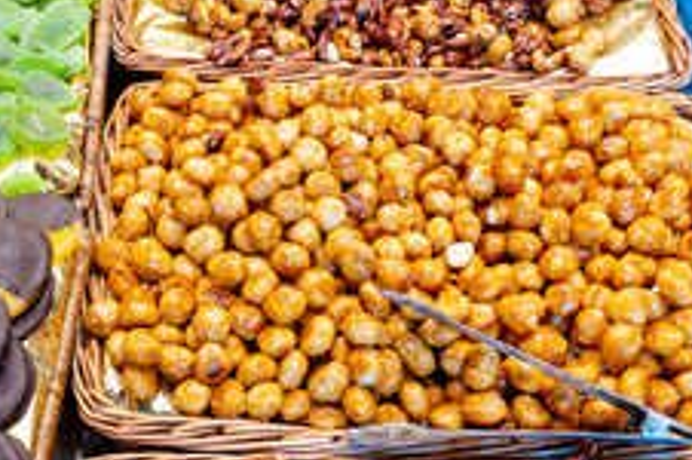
What's the z-distance of the point at [90, 302] from the camera in inches? Reply in plain English.
The camera's distance to the point at [90, 302] comes out to 33.1 inches.

Looking at this photo, what's the depth of the wicker basket @ [470, 75] in inches? Reply in plain English.
The range from the camera to the wicker basket @ [470, 75] is 37.7 inches.

What is the distance between the camera and the metal tongs in inches? Reply in plain English.
From the viewpoint of this photo, the metal tongs are 29.2 inches away.

I'd like the distance from the camera to the point at [421, 210]. Report lengths in inches. Reply in plain English.
In this image, the depth of the point at [421, 210] is roughly 33.6 inches.

Please tell me the depth of the point at [543, 240] as seen from the camera. Report lengths in inches. Reply in plain English.
In this image, the depth of the point at [543, 240] is roughly 32.6 inches.

Does the gap between the lens and the point at [173, 47] exceed 20 inches?
Yes

